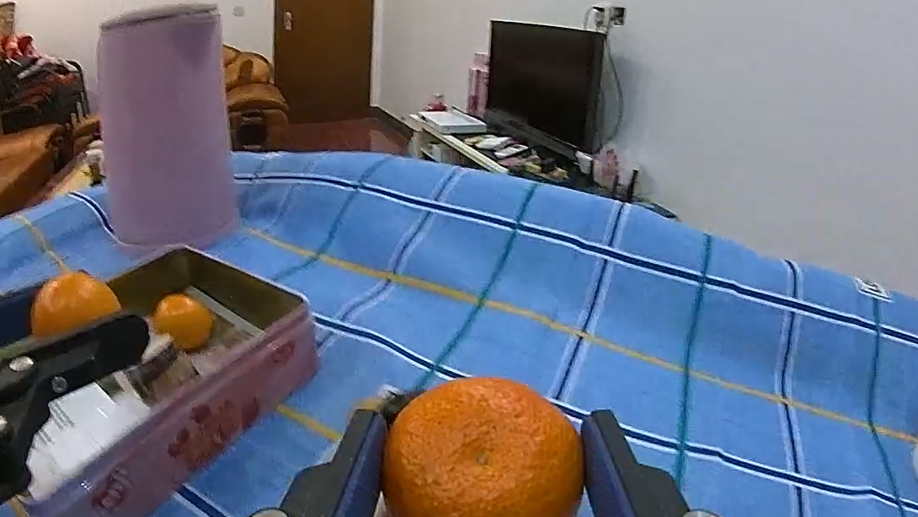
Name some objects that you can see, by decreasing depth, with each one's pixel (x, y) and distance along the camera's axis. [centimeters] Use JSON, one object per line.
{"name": "brown leather sofa", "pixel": [248, 77], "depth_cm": 330.8}
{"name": "black television", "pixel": [544, 87], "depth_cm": 192.4}
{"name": "pink cylindrical container", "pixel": [169, 178], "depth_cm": 39.7}

